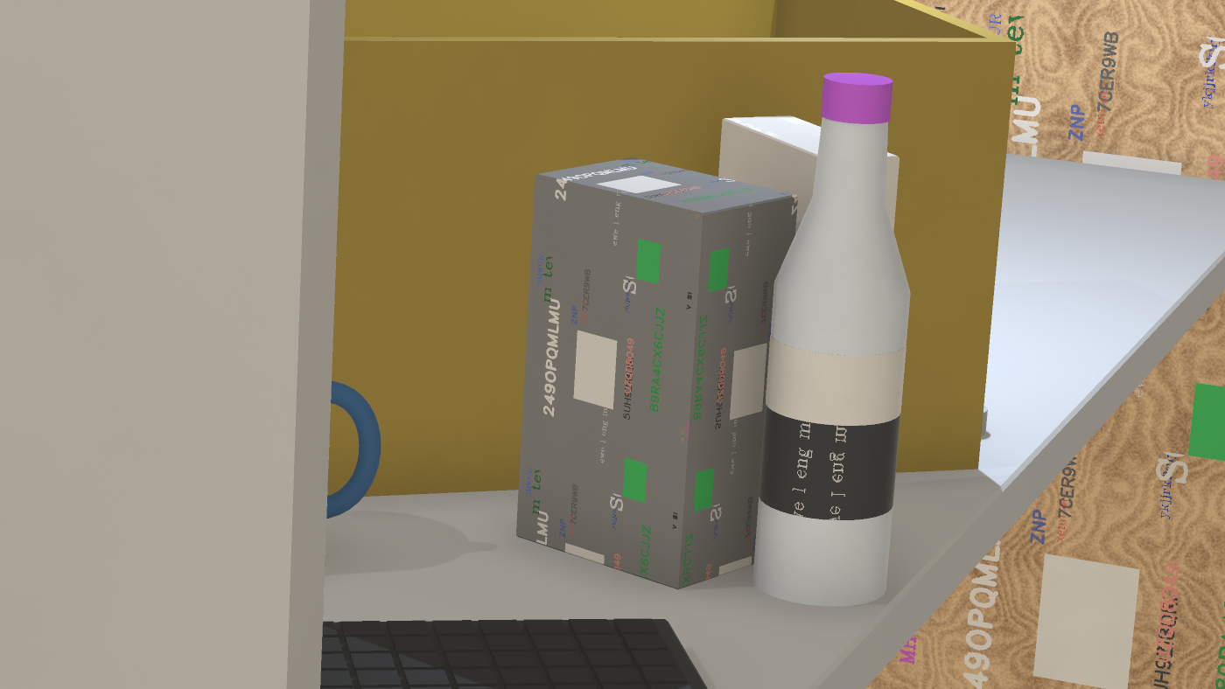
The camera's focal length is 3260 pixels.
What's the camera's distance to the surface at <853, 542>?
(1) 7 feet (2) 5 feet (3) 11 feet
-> (2) 5 feet
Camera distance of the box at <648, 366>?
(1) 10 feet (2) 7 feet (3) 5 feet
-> (3) 5 feet
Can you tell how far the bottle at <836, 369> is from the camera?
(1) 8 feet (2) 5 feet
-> (2) 5 feet
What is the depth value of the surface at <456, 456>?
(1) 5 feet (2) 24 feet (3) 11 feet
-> (1) 5 feet
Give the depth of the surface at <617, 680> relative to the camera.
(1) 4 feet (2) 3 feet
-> (1) 4 feet
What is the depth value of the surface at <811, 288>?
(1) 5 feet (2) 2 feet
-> (1) 5 feet
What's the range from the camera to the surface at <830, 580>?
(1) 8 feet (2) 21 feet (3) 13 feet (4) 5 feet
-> (4) 5 feet
